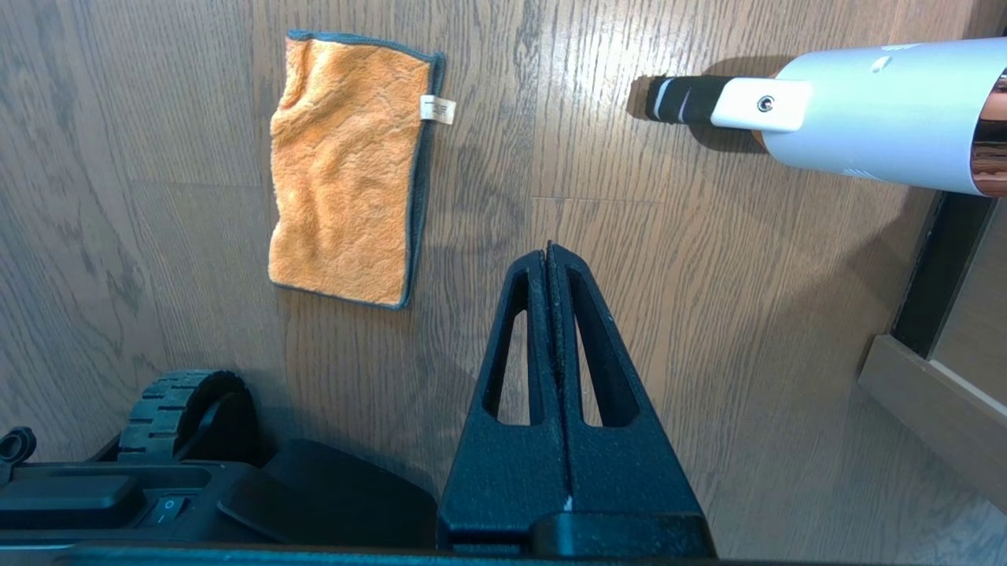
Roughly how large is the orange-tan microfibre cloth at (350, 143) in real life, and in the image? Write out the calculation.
True size ~ 23.6 cm
Endpoints: (331, 295), (364, 37)
Size in the image = sqrt((364 - 331)**2 + (295 - 37)**2) = 260 px
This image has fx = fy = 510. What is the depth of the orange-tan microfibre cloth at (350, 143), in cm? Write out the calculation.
Depth = focal length * true size / size in the image = 510 * 23.6 / 260 = 46.3 cm
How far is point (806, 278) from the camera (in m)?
0.501
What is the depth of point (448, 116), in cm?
44.5
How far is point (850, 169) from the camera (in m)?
0.310
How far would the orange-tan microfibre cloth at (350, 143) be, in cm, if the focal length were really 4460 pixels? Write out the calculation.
Depth = focal length * true size / size in the image = 4460 * 23.6 / 260 = 404.8 cm
